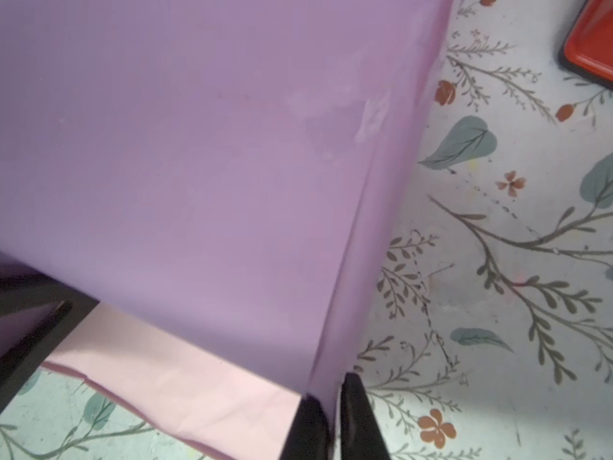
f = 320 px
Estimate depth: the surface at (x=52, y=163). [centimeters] 9.7 cm.
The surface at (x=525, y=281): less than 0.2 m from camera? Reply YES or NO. YES.
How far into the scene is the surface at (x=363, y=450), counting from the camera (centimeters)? 6.6 cm.
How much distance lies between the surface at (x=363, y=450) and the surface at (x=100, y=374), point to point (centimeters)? 15.7 cm.
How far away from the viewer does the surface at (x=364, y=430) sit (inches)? 2.8 in.
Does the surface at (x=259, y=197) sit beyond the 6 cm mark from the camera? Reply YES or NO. YES.
